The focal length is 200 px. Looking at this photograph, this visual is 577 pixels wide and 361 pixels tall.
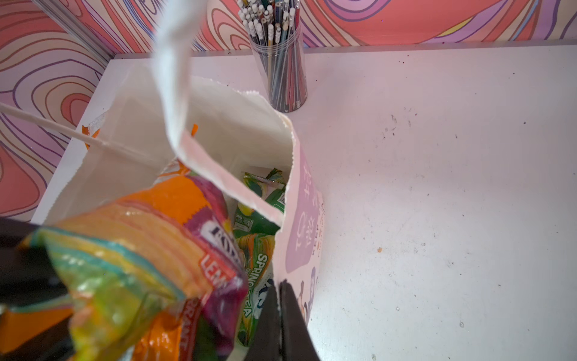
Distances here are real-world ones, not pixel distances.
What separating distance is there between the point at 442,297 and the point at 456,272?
39mm

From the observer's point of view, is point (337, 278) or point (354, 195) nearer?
point (337, 278)

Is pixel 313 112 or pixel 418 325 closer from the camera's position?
pixel 418 325

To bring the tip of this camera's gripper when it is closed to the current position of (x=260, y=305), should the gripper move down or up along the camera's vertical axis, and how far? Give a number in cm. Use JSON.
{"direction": "down", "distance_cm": 8.1}

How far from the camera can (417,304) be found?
0.29 metres

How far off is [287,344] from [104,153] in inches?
6.62

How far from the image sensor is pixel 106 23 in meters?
0.56

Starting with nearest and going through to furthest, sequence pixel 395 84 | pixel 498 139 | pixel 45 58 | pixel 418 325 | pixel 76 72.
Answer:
pixel 418 325 < pixel 498 139 < pixel 395 84 < pixel 45 58 < pixel 76 72

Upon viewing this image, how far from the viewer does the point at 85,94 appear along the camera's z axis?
0.63m

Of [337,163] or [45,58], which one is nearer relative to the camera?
[337,163]

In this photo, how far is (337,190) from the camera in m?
0.36

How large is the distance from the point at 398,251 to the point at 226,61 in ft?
1.78

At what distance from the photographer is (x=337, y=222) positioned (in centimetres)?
34.4

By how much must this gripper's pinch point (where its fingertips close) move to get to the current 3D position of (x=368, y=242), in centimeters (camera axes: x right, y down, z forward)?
(14.9, 4.5, 23.1)

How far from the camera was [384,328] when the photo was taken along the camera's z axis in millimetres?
287

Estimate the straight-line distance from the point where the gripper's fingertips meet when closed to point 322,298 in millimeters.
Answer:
263

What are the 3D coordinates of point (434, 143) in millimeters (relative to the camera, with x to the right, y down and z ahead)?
(273, -59, 350)

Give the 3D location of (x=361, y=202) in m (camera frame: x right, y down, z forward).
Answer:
(0.145, 0.036, 0.346)

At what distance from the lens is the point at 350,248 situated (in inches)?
12.90

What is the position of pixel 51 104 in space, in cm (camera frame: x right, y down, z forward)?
(-62.6, -19.6, 56.2)

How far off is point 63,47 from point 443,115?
0.95 metres

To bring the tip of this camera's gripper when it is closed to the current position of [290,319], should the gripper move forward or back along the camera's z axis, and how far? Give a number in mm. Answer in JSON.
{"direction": "back", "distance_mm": 24}

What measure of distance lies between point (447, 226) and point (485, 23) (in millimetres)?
372

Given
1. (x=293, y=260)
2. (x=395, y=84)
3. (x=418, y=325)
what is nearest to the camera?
(x=293, y=260)

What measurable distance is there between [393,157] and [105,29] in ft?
2.69

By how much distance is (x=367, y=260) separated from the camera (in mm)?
318

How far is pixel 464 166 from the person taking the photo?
0.33m
